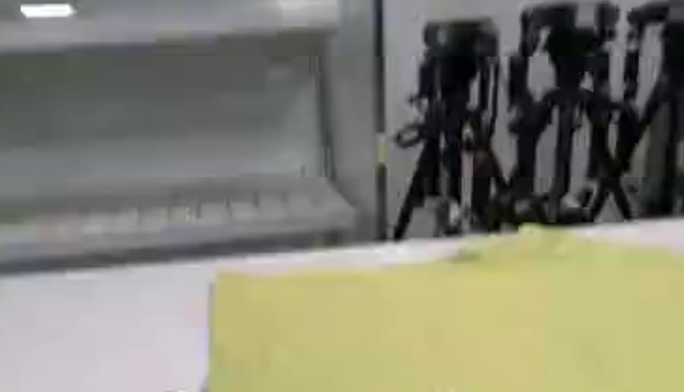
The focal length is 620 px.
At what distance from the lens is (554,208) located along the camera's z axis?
1409 millimetres

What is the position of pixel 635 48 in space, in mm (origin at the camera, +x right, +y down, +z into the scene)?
(700, -349, 1611)

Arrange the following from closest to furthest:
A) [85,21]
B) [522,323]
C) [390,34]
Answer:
[522,323]
[85,21]
[390,34]

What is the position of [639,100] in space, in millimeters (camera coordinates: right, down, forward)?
(720, -226, 1623)

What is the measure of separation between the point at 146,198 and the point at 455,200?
2.151ft

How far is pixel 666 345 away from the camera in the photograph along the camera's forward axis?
492mm

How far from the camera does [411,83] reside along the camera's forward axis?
1.739 m

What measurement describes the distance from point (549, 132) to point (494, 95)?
317mm

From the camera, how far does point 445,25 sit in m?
1.312

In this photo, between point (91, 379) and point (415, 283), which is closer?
point (91, 379)

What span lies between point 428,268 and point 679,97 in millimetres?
1080

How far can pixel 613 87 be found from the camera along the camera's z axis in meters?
1.681

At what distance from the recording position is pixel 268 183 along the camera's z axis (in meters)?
1.400

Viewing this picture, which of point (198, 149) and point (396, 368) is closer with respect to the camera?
point (396, 368)

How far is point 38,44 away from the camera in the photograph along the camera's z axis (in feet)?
3.315

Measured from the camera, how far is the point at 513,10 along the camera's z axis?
1.810 m

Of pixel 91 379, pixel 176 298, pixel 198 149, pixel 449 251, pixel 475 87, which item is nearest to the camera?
pixel 91 379

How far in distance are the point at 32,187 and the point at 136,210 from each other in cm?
33.8

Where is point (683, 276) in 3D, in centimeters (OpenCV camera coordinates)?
(32.7, 7.9, 62.7)

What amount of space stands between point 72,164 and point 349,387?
1166 mm

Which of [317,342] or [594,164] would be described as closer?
[317,342]

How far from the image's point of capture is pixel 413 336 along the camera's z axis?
513 mm

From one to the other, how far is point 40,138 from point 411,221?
35.18 inches
